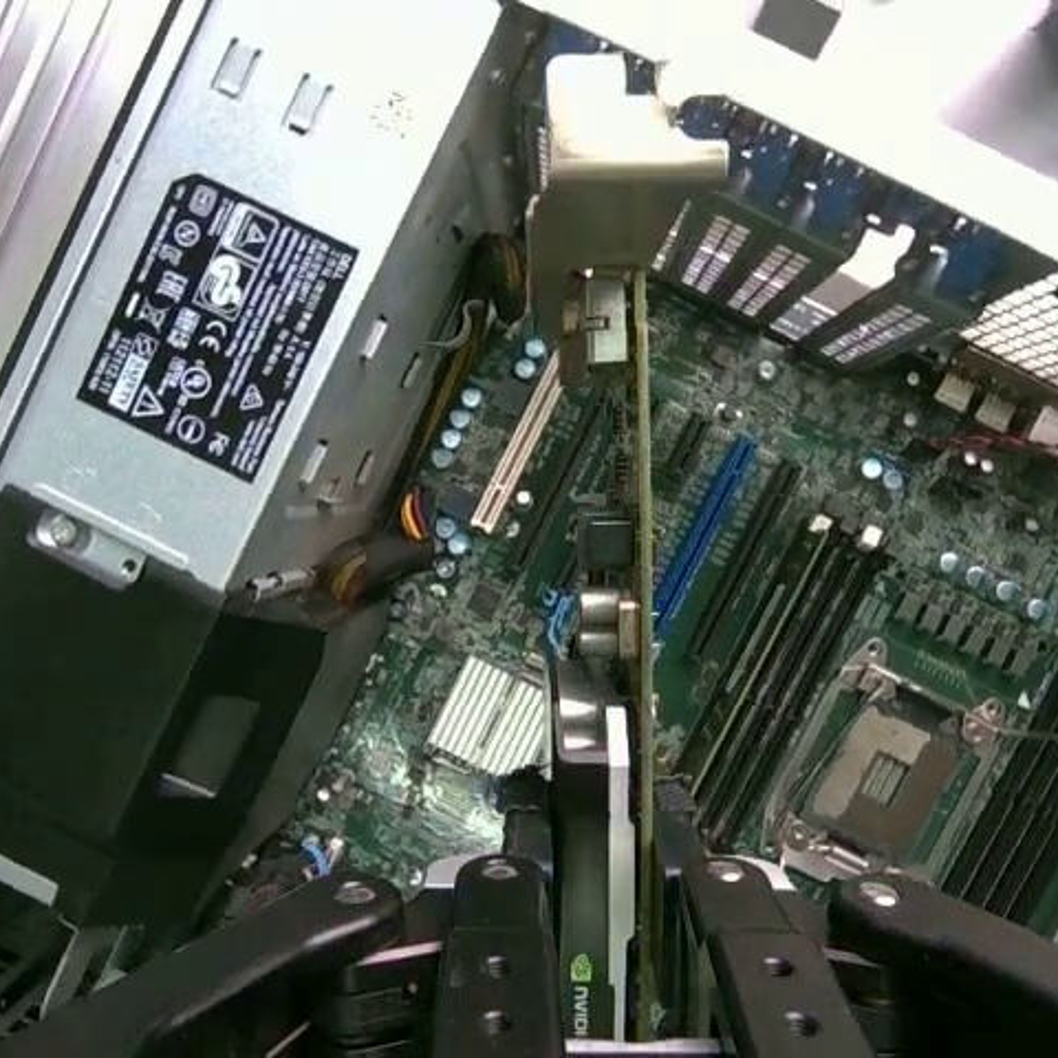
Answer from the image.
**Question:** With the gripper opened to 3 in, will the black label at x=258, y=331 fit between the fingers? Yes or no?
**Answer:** yes

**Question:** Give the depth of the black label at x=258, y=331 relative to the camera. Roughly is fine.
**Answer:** 22 cm

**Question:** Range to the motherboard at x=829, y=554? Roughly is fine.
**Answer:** 35 cm

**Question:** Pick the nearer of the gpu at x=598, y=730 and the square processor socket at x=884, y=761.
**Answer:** the gpu

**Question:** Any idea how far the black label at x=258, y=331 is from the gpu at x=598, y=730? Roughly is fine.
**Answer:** 14 cm

